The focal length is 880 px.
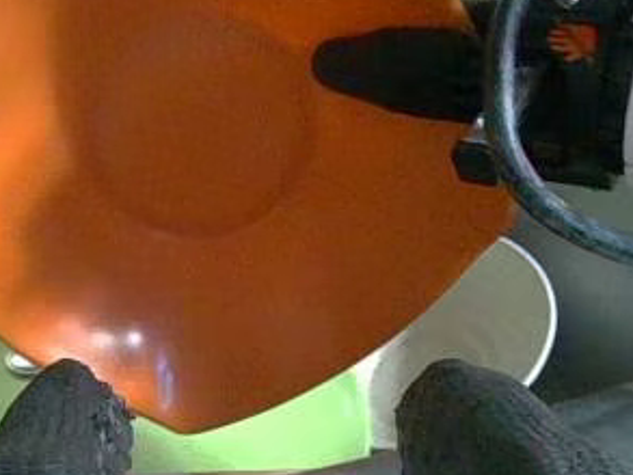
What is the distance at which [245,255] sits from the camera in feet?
1.10

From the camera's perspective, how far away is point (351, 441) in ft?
1.49

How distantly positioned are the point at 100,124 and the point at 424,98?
113 millimetres

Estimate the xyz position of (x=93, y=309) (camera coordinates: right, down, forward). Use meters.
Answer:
(-0.085, 0.028, 0.328)

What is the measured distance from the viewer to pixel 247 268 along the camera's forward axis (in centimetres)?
33.4

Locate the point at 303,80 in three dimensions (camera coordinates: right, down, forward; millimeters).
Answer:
(-5, -50, 295)

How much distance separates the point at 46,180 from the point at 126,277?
0.05 metres

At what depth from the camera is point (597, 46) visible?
0.23m

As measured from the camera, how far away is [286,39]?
0.938 feet

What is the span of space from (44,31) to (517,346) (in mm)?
319

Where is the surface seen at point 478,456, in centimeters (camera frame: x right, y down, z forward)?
(1.5, 2.1, 8.4)

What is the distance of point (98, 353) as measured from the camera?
327 mm

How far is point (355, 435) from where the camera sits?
45.8 cm

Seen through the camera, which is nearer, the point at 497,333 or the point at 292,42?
the point at 292,42

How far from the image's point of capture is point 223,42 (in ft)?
0.95

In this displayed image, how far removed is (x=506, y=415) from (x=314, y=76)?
0.21 metres

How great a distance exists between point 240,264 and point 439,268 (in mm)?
80

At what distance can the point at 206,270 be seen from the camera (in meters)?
0.34

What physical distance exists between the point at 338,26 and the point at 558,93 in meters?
0.07
